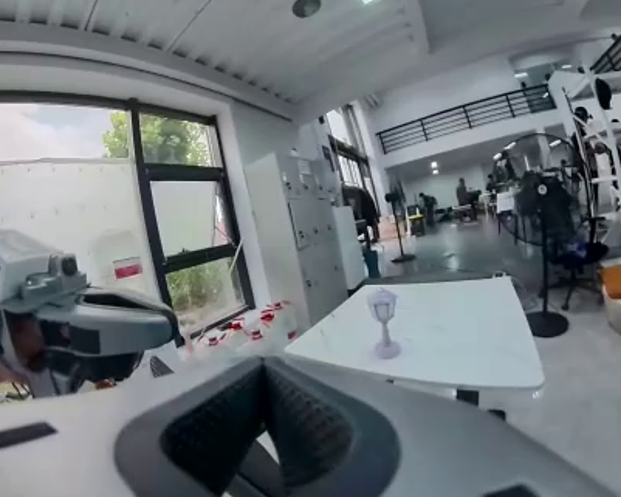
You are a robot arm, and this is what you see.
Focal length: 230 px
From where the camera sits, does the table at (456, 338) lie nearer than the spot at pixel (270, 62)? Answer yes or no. Yes.
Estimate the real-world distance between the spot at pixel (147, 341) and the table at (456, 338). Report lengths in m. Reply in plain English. Straight-line distance, the spot at pixel (147, 341) to the table at (456, 338): 0.74 m.
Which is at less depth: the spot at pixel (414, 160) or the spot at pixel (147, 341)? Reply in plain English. Looking at the spot at pixel (414, 160) and the spot at pixel (147, 341), the camera sits closer to the spot at pixel (147, 341).
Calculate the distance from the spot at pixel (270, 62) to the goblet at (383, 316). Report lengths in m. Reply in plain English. A string stretched from the spot at pixel (270, 62) to the goblet at (383, 316) would measure 2.63 m.
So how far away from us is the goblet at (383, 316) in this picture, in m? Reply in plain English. The depth of the goblet at (383, 316) is 0.59 m.
